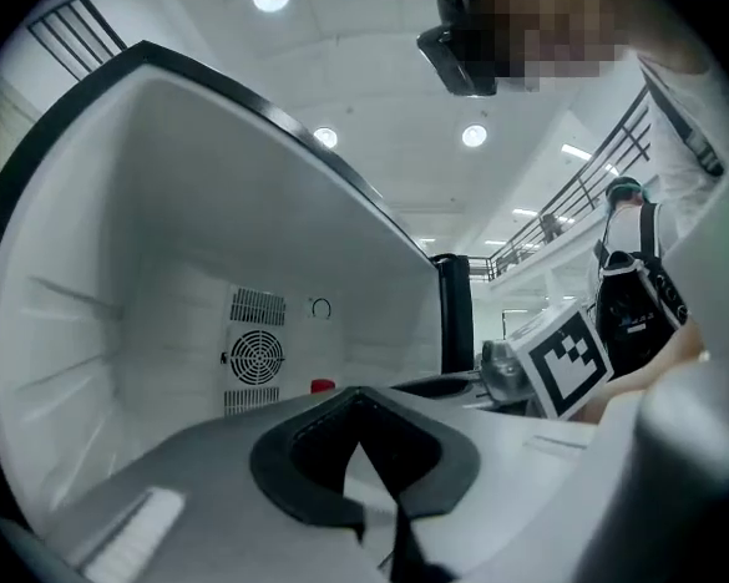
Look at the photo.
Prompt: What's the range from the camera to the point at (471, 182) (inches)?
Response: 199.5

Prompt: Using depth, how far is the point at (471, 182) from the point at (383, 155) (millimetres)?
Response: 2947

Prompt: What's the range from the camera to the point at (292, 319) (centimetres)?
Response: 30.9

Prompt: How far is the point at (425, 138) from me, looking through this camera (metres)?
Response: 4.008

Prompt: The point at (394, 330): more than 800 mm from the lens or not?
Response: No.

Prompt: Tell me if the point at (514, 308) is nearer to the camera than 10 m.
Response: Yes.

